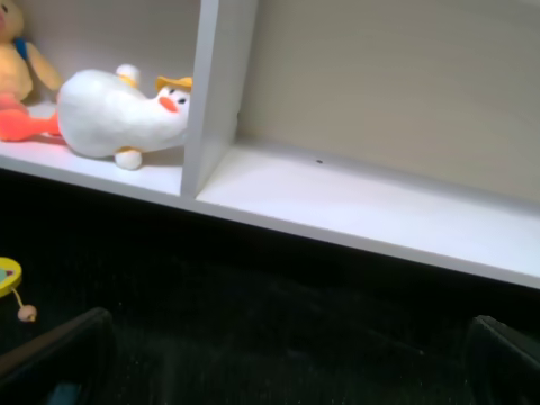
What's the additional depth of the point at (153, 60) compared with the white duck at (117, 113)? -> ~12.4 centimetres.
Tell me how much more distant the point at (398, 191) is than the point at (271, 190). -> ~6.0 centimetres.
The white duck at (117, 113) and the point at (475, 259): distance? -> ~33.7 centimetres.
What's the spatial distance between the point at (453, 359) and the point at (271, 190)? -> ~23.0 centimetres.
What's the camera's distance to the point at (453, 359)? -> ~32.6 centimetres.
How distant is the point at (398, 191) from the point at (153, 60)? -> ~32.6 centimetres.
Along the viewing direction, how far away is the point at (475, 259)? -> ~31.9 centimetres.
